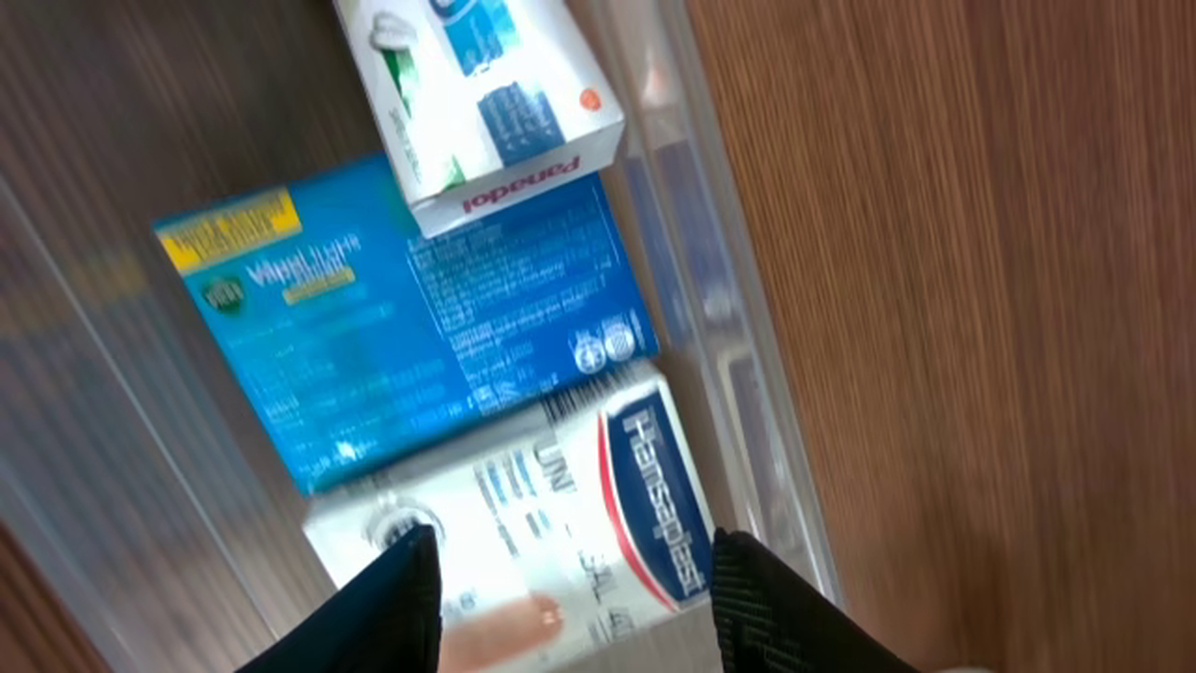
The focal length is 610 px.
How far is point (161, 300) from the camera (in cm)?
18.6
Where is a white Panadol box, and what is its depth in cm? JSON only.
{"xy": [492, 100], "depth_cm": 13.9}
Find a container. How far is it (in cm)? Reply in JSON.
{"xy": [156, 507], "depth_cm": 19.9}
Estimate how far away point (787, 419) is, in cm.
23.1
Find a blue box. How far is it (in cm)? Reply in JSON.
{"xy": [393, 333], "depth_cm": 16.3}
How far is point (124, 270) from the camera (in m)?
0.183
